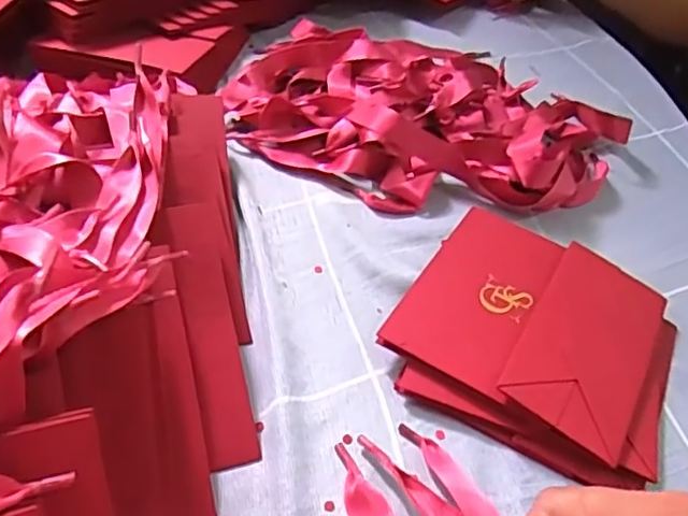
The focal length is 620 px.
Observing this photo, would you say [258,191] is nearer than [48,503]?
No

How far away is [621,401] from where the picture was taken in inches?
13.31

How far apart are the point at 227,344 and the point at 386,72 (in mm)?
310

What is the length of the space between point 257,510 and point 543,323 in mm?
193

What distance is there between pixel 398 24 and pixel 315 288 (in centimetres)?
40.3

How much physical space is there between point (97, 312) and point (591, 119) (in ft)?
1.406

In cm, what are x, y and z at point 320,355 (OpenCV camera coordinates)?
(-1.4, 5.7, 36.4)

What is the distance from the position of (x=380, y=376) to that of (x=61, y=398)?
0.172 meters

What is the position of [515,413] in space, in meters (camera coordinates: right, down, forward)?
(0.089, 0.081, 0.323)

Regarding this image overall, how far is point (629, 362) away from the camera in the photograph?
358 millimetres

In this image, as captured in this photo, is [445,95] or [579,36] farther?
[579,36]

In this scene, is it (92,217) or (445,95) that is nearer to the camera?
(92,217)

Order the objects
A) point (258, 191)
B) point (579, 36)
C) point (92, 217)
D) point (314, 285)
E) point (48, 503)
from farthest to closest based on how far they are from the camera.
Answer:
point (579, 36) → point (258, 191) → point (314, 285) → point (92, 217) → point (48, 503)

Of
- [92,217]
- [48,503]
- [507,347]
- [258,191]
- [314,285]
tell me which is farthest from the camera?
[258,191]

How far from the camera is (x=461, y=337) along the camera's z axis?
1.164 feet

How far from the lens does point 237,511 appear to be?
29.8 centimetres

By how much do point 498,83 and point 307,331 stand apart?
0.320m

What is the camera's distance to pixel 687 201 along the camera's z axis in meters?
0.493

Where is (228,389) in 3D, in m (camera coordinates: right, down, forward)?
(-0.060, 0.068, 0.322)

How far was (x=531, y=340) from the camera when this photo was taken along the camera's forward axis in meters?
0.359

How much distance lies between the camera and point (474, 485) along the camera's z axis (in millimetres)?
312

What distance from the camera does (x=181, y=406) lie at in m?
0.293

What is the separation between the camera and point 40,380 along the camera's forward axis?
247 mm
